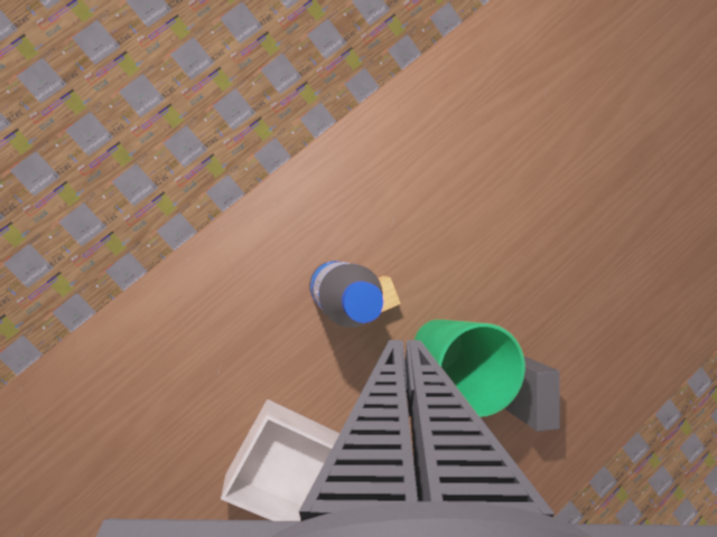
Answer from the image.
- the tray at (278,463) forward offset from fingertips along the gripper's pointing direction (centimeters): 15
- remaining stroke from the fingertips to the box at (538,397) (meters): 0.20
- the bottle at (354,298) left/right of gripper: left
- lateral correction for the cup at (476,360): right
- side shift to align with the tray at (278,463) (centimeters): left: 10
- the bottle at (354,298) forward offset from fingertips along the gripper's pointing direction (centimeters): 16
